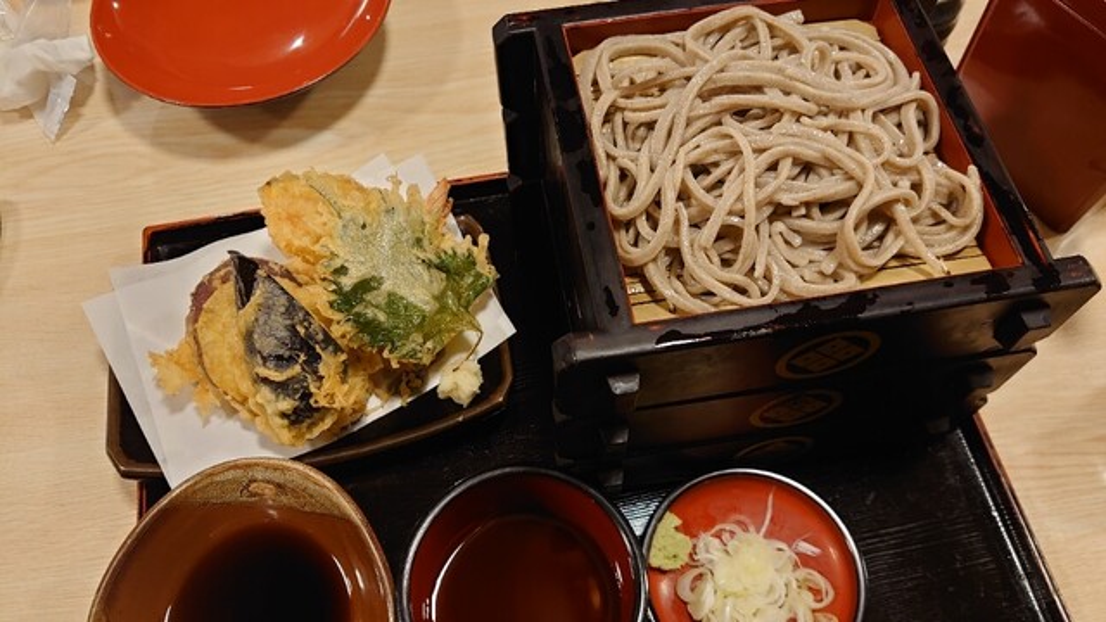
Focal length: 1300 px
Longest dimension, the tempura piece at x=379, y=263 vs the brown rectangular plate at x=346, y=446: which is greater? brown rectangular plate
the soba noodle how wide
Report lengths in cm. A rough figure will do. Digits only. 17
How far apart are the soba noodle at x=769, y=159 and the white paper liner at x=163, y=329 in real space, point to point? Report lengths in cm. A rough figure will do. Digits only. 30
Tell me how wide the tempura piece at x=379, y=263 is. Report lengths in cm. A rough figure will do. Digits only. 8
